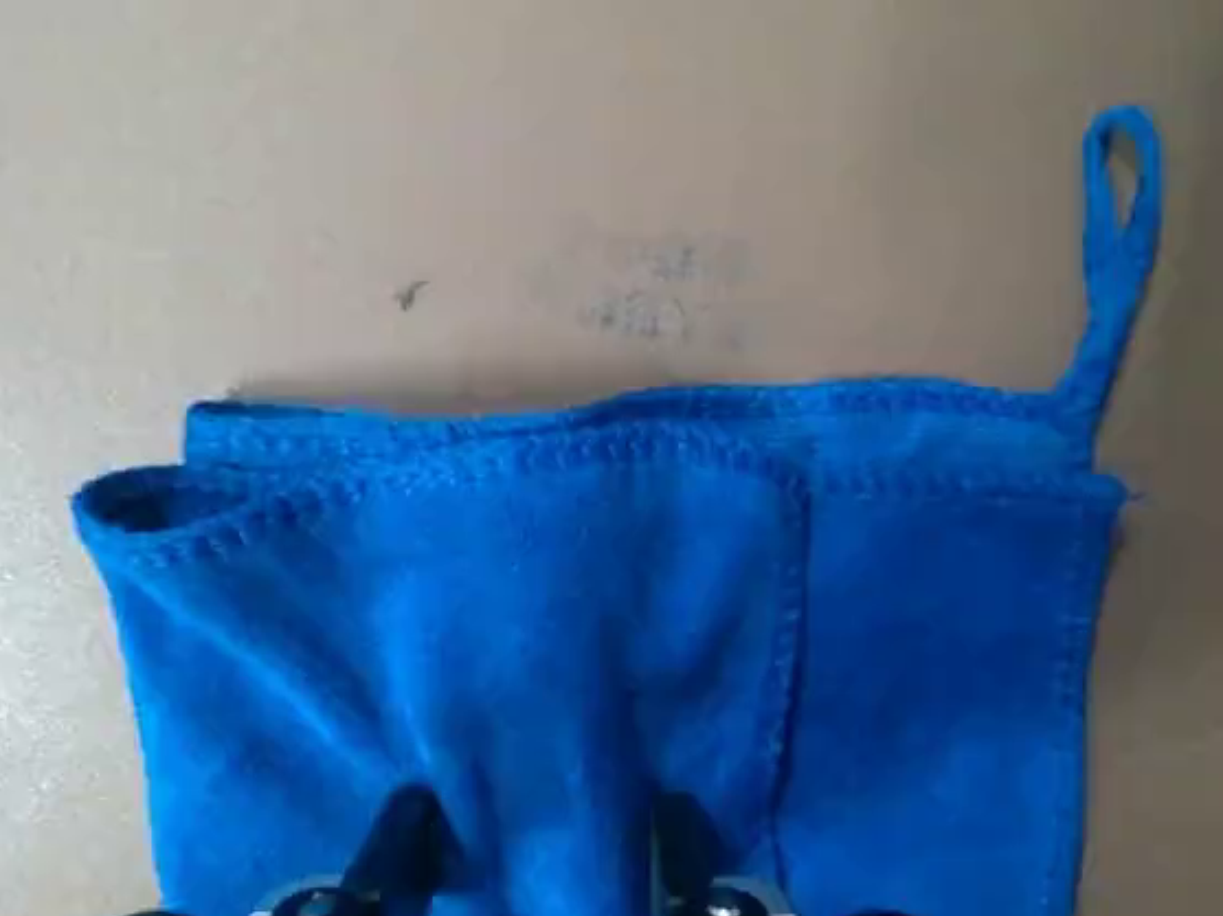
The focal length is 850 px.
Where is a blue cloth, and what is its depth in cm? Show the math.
Pixel: (798, 609)
Edges: (148, 781), (1105, 561)
Span in pixels = √((1105 - 148)² + (781 - 561)²) = 982 px
True span ≈ 16.9 cm
Depth = focal length · true span / span in pixels = 850 · 16.9 / 982 = 14.6 cm
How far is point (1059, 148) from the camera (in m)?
0.138
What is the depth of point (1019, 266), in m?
0.142
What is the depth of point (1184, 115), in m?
0.137
